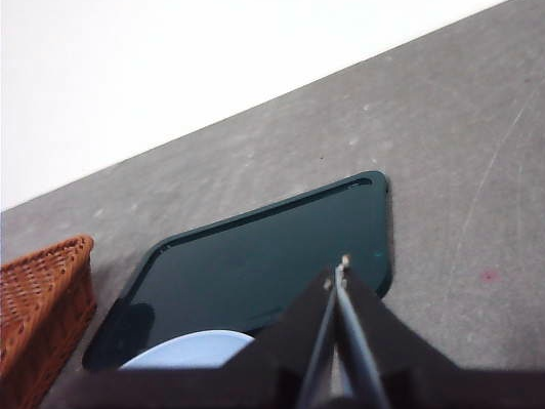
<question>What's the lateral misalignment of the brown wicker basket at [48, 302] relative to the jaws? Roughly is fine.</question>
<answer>Left 23 cm</answer>
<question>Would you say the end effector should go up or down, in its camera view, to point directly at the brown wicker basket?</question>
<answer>Down</answer>
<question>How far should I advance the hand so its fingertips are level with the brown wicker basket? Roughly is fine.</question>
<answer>About 20 cm</answer>
